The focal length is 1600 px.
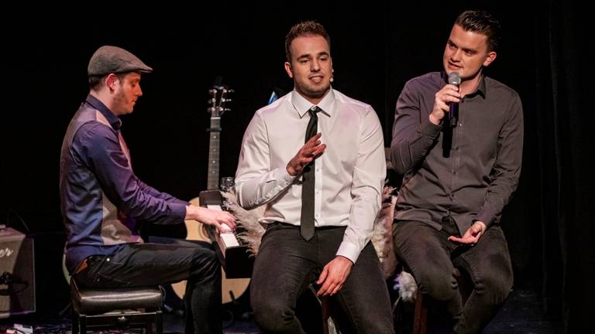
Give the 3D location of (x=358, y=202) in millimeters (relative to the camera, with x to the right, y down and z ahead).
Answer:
(276, 160, 7254)

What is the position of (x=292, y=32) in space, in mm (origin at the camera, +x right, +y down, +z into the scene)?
(-24, -631, 7469)

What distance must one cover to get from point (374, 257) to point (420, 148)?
23.6 inches

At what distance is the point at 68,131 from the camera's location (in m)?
8.07

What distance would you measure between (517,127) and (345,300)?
5.41 feet

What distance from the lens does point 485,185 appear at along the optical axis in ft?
25.9

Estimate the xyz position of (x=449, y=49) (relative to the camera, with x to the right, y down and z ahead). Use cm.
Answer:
(74, -57, 780)

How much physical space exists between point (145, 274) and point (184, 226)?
4.01 m

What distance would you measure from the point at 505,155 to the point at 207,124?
13.6 feet

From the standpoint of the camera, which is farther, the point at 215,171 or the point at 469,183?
the point at 215,171

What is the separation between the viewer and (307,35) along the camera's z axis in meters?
7.36

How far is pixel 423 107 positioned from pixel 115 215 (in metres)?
1.64

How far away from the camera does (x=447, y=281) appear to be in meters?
7.11

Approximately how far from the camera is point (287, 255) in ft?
22.9

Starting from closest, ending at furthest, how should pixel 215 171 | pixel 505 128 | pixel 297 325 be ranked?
pixel 297 325
pixel 505 128
pixel 215 171

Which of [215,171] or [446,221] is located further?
[215,171]

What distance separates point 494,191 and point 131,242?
6.14 feet

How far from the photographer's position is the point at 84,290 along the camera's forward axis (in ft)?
25.4

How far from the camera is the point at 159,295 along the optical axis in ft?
25.6

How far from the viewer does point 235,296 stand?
1105 centimetres

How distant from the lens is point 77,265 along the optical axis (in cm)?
785

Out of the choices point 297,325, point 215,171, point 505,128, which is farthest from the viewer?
point 215,171
